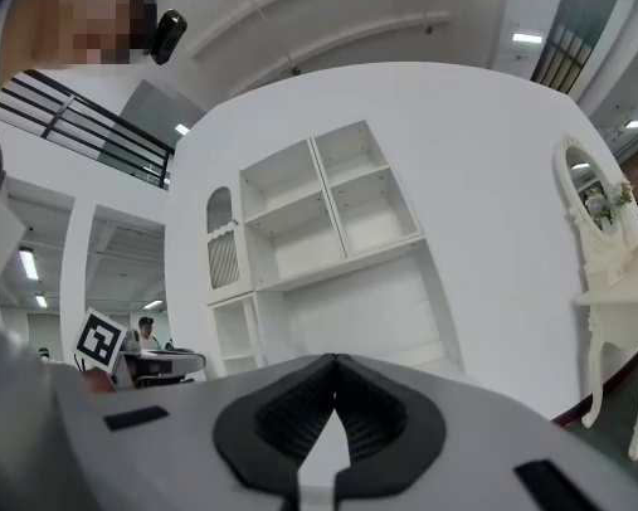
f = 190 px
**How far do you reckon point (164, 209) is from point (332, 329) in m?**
2.273 m

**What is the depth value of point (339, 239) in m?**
0.704 m

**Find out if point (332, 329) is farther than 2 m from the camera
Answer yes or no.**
no

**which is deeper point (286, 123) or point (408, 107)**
point (286, 123)

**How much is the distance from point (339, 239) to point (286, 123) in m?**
1.155 m

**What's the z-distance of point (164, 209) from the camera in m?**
1.871 m

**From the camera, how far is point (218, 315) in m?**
0.850 m

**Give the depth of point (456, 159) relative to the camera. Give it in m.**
0.799 m

